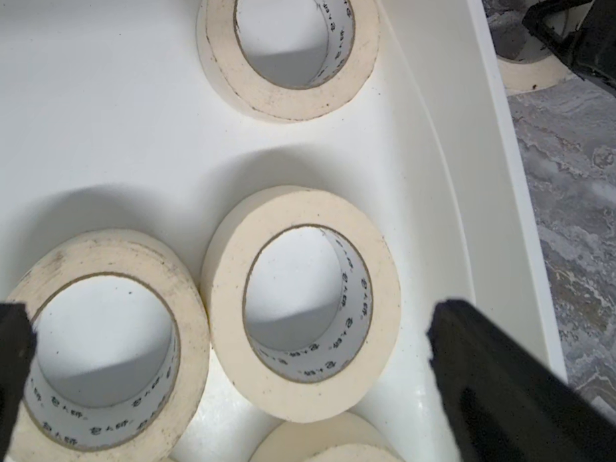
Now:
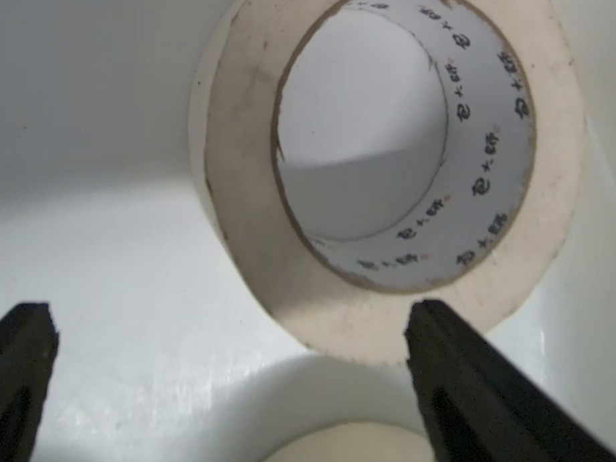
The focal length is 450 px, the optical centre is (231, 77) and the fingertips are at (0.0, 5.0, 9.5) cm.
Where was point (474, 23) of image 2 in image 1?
out of view
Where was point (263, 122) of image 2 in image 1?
[229, 14]
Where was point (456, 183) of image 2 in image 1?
[330, 59]
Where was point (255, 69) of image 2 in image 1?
out of view
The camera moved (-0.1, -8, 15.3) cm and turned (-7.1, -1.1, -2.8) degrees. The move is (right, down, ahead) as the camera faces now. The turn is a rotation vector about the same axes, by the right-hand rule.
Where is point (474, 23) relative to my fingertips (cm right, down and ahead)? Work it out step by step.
Same point in image 1: out of view, so can't triangulate
Depth by eye: about 13.3 cm
Right of the camera = (x - centre x) * depth / focal length = (474 - 231) * 13.3 / 450 = 7.2 cm
Down from the camera = (y - centre y) * depth / focal length = (23 - 77) * 13.3 / 450 = -1.6 cm
From the fingertips = (right, down, depth) - fingertips = (7.2, -1.6, 13.3) - (0.0, 5.0, 9.5) = (7.2, -6.6, 3.8) cm
Would closing now pinch that exact spot? no
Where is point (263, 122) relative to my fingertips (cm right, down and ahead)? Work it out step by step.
Same point in image 1: (229, 14)
Lens distortion: small, but non-square pixels can throw off triangulation
Depth by eye: about 11.5 cm
Right of the camera = (x - centre x) * depth / focal length = (263 - 231) * 11.5 / 450 = 0.8 cm
Down from the camera = (y - centre y) * depth / focal length = (122 - 77) * 11.5 / 450 = 1.1 cm
From the fingertips = (right, down, depth) - fingertips = (0.8, 1.1, 11.5) - (0.0, 5.0, 9.5) = (0.8, -3.9, 2.0) cm
Would closing now pinch that exact spot? no
